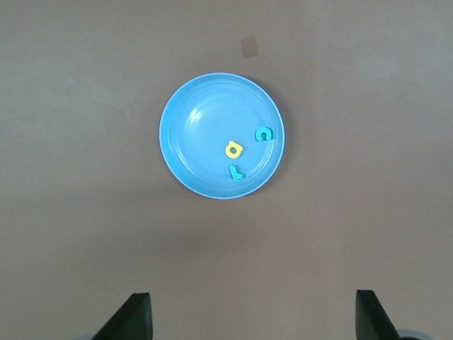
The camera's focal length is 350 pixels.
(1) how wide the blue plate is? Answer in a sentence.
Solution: To fit around the blue plate, the fingers should spread 19.7 centimetres.
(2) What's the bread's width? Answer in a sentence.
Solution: This photo doesn't show any bread.
